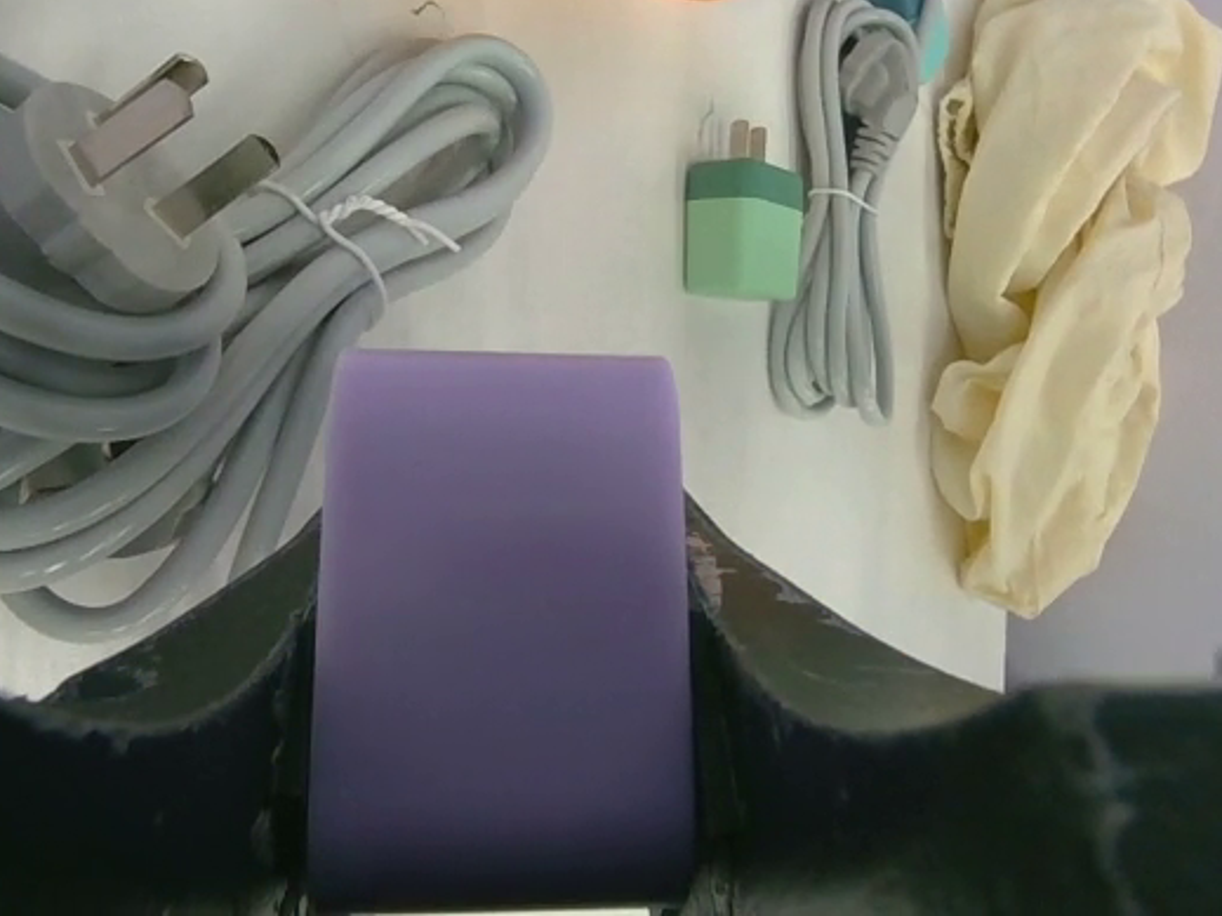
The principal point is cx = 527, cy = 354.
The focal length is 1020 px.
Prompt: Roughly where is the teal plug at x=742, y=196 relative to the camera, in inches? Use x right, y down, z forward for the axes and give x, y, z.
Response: (2.8, -2.1, 13.4)

